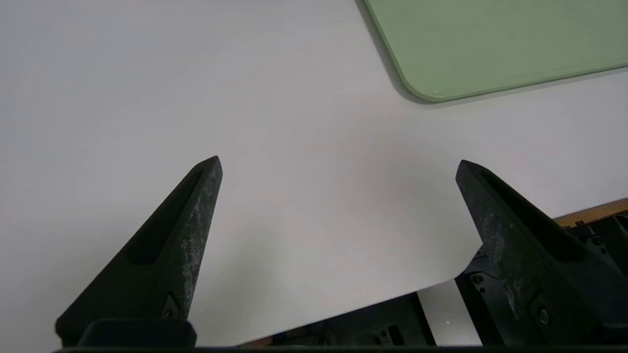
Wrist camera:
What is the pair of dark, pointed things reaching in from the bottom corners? gripper fingers
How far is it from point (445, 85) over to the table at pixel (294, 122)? 17.3 cm
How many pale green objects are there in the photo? There is one pale green object.
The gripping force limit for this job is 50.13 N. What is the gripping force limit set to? 50.13 N
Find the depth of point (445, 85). 34.6 cm
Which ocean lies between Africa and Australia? The Indian Ocean lies between Africa and Australia.
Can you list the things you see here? green tray or board, white tabletop, black gripper fingers
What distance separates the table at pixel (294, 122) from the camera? 31.8 cm
